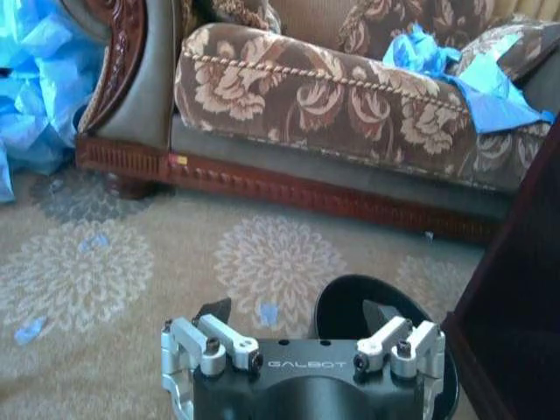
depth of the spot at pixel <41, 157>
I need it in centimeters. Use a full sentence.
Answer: In this image, the depth of the spot at pixel <41, 157> is roughly 88.3 centimeters.
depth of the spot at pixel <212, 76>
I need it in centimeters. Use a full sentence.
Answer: In this image, the depth of the spot at pixel <212, 76> is roughly 75.4 centimeters.
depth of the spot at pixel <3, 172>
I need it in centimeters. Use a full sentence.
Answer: In this image, the depth of the spot at pixel <3, 172> is roughly 78.1 centimeters.
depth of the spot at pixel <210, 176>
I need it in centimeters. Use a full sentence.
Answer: In this image, the depth of the spot at pixel <210, 176> is roughly 92.2 centimeters.
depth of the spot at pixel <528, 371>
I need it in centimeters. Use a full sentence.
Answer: In this image, the depth of the spot at pixel <528, 371> is roughly 60.9 centimeters.
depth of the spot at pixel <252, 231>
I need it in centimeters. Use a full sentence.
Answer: In this image, the depth of the spot at pixel <252, 231> is roughly 98.7 centimeters.
